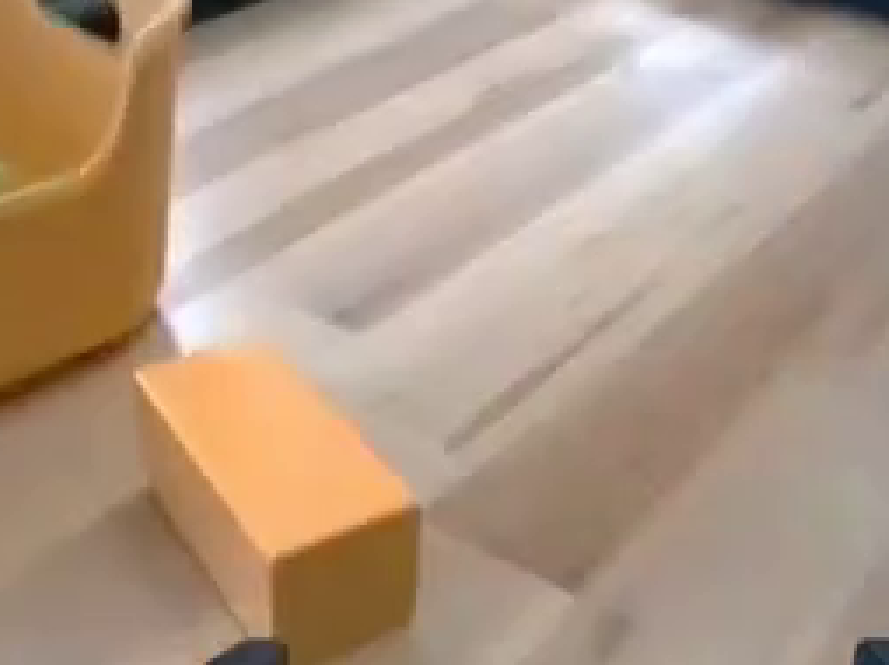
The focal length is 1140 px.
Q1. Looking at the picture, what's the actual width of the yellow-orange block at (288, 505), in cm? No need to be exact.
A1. 4 cm

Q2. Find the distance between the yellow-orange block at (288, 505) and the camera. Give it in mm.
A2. 193 mm

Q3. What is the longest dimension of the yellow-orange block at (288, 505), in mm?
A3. 65 mm

